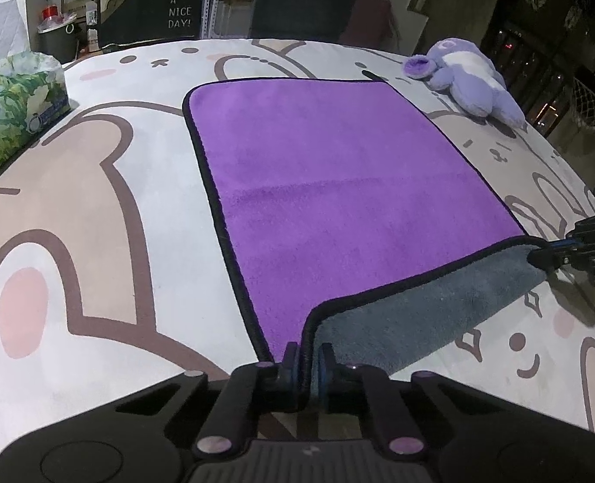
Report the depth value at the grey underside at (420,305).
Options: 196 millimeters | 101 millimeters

196 millimeters

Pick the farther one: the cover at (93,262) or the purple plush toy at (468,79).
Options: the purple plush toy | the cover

the purple plush toy

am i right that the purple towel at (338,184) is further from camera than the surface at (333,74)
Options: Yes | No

No

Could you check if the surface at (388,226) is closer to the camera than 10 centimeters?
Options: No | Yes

No

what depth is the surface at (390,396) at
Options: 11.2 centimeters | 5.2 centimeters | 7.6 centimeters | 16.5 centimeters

7.6 centimeters

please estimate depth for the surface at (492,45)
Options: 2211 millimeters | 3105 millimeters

2211 millimeters

